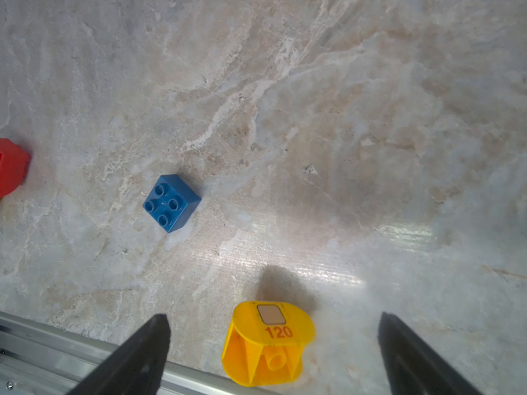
[request] Would the horizontal pixel coordinate of the centre be smaller than that of the loose blue brick at (172, 201)? Answer in JSON.
[reply] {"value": "no"}
[request] If the arm is centered on the loose blue brick at (172, 201) and needs to be centered on the loose red brick at (0, 165), does it move left or right in the camera view? Answer in JSON.
[reply] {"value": "left"}
